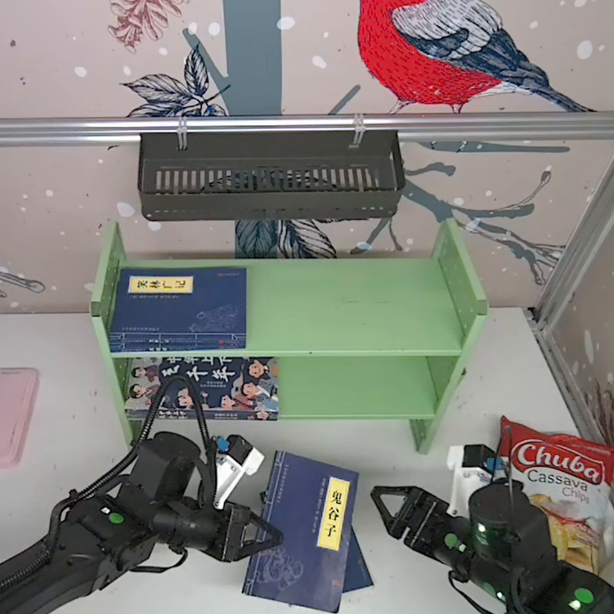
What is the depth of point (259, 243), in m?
1.150
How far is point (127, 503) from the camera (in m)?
0.650
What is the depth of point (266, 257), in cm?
117.3
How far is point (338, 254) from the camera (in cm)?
117.8
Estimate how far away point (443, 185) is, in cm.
104.6
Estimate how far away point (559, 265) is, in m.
1.177
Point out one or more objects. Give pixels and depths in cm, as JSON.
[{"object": "pink pencil case", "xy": [6, 400], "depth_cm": 107.1}, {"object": "black hanging wire basket", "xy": [203, 177], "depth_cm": 107.7}]
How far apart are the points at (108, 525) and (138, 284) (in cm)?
37.7
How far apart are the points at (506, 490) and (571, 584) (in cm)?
10.2
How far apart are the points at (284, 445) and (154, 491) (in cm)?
43.4
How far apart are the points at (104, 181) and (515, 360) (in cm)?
83.9
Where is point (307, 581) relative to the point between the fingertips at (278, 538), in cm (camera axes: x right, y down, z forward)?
3.6, 5.2, -1.1
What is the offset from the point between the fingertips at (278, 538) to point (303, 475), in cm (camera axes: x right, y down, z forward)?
3.4, -7.9, 0.9
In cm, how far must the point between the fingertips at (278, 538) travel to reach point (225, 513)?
10.6
